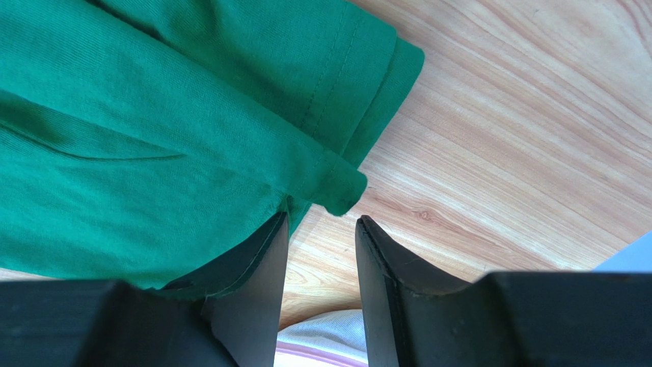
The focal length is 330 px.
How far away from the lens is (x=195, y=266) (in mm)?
191

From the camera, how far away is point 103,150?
0.471 feet

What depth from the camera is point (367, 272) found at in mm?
105

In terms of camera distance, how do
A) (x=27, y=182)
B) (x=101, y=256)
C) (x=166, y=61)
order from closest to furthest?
1. (x=166, y=61)
2. (x=27, y=182)
3. (x=101, y=256)

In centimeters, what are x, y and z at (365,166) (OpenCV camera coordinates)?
(2.3, -0.8, 16.8)

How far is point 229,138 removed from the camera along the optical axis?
5.46 inches

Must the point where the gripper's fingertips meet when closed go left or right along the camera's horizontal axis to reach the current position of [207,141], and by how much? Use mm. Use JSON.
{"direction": "left", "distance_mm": 48}

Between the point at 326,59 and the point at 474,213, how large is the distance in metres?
0.13

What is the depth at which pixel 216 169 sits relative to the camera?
156 millimetres

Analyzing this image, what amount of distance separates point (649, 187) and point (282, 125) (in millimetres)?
216

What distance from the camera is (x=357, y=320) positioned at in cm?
21.9

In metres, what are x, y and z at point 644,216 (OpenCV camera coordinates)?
(0.203, 0.022, 0.205)

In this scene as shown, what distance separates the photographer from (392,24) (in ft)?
0.42

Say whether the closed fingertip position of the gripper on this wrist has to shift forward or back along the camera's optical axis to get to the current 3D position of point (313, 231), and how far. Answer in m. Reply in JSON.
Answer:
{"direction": "forward", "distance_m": 0.043}

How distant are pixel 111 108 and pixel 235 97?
48 millimetres

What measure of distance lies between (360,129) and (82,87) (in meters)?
0.11

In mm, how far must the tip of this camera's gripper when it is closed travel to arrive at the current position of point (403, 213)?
62

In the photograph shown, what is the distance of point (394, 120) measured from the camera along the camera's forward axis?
15.4 cm

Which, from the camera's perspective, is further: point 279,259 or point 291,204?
point 291,204

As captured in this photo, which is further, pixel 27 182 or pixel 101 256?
pixel 101 256

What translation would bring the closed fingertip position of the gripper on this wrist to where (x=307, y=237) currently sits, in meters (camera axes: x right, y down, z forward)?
(-0.008, 0.016, 0.046)

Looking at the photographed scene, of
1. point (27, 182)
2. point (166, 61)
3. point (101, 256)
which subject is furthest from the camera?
point (101, 256)

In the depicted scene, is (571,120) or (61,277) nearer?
(571,120)

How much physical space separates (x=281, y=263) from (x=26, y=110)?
0.400 ft

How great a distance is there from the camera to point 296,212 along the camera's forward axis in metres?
0.17

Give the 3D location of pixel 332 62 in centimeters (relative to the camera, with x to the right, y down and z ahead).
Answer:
(0.4, -4.9, 13.3)

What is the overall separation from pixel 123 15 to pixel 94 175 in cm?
7.3
